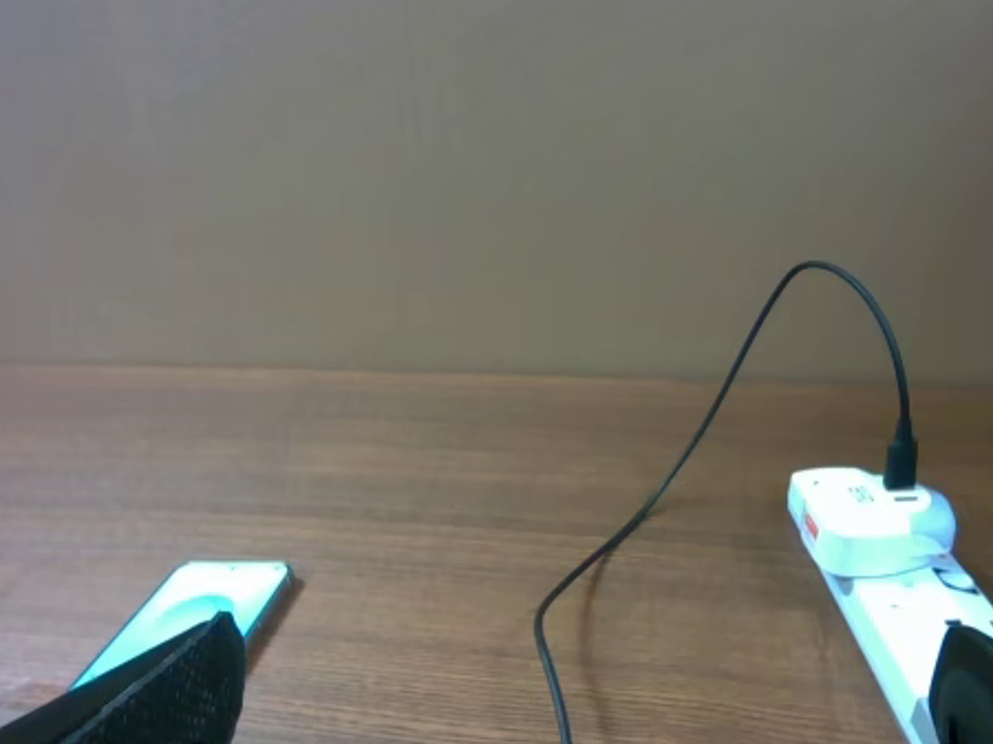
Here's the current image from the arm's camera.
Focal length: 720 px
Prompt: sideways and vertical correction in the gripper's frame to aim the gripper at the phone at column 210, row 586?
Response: It's 0.206 m to the left and 0.183 m down in the gripper's frame.

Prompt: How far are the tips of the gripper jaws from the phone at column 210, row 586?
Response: The phone at column 210, row 586 is 0.362 m away.

